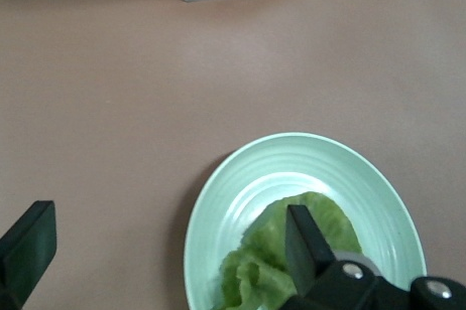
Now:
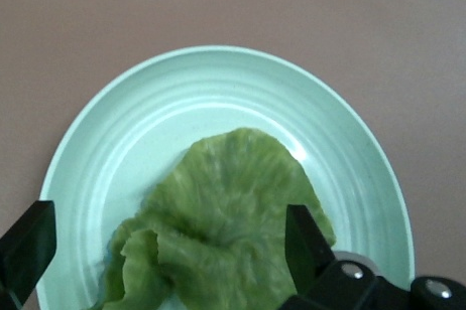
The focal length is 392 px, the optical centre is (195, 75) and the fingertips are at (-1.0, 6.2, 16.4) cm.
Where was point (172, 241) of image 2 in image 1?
[268, 270]
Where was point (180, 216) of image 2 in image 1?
[268, 252]
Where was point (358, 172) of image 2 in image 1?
[390, 228]
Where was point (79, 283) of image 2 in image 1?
[204, 292]
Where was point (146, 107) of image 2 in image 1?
[246, 172]
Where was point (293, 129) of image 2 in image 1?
[345, 194]
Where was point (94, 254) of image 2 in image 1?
[212, 273]
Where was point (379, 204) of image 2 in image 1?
[405, 255]
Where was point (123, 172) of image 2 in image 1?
[231, 220]
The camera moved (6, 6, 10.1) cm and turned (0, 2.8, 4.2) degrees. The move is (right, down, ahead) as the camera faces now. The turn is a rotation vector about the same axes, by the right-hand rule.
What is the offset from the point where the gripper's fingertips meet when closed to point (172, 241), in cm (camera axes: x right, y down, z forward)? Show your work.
In image 1: (268, 270)
Lens distortion: small
Without the rotation = (268, 270) rotated by (0, -2.8, -4.2) degrees = (262, 263)
Parallax in x = 262 - 172 = 90 px
Pixels from centre = 262 - 195 = 67 px
Depth = (focal length · move right - pixels from centre · move ahead) / parallax = (392 · 6 - 67 · 10.1) / 90 = (2352 - 676.7) / 90 = 1675.3 / 90 = 18.6 cm
Right of the camera = (x - centre x) · depth / focal length = (172 - 195) · 18.6 / 392 = -1.1 cm
Down from the camera = (y - centre y) · depth / focal length = (241 - 75) · 18.6 / 392 = 7.9 cm
From the fingertips = (right, down, depth) - fingertips = (-1.1, 7.9, 18.6) - (-1.0, 6.2, 16.4) = (-0.1, 1.7, 2.2) cm
Between the fingers? no
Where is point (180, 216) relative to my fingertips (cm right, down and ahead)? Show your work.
In image 1: (268, 252)
Lens distortion: small
Without the rotation = (268, 252) rotated by (0, -2.8, -4.2) degrees = (261, 245)
Parallax in x = 261 - 180 = 81 px
Pixels from centre = 261 - 195 = 66 px
Depth = (focal length · move right - pixels from centre · move ahead) / parallax = (392 · 6 - 66 · 10.1) / 81 = (2352 - 666.6) / 81 = 1685.4 / 81 = 20.8 cm
Right of the camera = (x - centre x) · depth / focal length = (180 - 195) · 20.8 / 392 = -0.8 cm
Down from the camera = (y - centre y) · depth / focal length = (216 - 75) · 20.8 / 392 = 7.5 cm
From the fingertips = (right, down, depth) - fingertips = (-0.8, 7.5, 20.8) - (-1.0, 6.2, 16.4) = (0.2, 1.3, 4.4) cm
Between the fingers? no
